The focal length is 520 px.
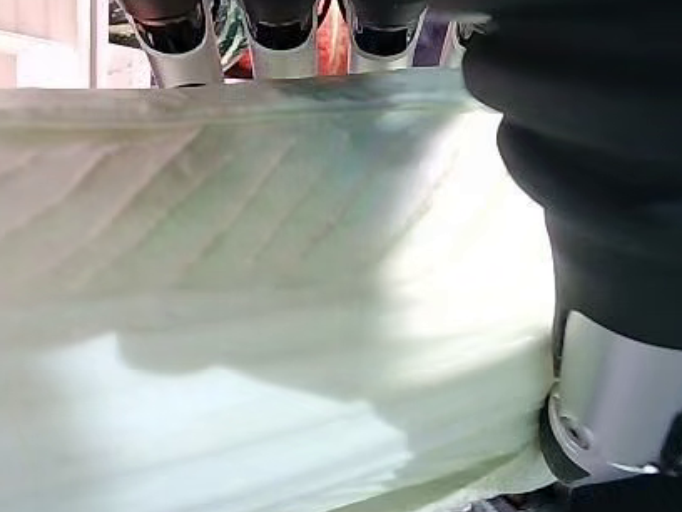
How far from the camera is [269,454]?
0.090 metres

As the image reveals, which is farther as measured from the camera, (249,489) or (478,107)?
(478,107)

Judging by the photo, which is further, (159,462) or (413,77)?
(413,77)

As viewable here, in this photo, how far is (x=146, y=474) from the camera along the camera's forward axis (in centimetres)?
8.5

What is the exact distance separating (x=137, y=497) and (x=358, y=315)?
0.048m

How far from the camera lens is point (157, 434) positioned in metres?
0.085

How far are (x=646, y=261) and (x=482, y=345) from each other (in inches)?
1.71

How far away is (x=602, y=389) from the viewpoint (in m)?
0.080

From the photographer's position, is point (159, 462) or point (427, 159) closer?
point (159, 462)

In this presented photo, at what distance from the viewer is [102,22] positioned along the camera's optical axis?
0.789 feet

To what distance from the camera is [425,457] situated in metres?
0.096

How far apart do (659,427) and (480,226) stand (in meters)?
0.048

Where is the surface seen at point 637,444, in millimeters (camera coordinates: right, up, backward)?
(48, -31, -84)

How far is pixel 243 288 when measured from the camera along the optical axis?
9.5 centimetres

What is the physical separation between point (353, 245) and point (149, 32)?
62 mm

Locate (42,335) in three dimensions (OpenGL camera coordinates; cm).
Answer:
(-4.8, -1.3, -8.3)

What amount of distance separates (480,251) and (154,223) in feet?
0.210

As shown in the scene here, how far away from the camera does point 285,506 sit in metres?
0.092

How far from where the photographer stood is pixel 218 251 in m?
0.097

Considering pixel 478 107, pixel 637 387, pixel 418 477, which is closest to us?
pixel 637 387

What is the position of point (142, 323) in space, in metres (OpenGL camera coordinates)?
(-0.034, -0.012, -0.090)

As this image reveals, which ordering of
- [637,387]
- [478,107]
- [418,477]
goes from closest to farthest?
[637,387] < [418,477] < [478,107]

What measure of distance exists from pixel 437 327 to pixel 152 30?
0.275ft
